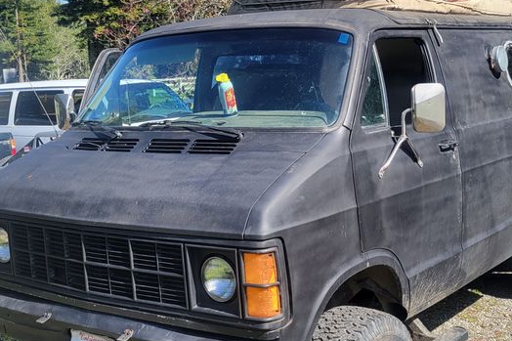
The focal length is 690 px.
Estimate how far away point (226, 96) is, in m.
3.89
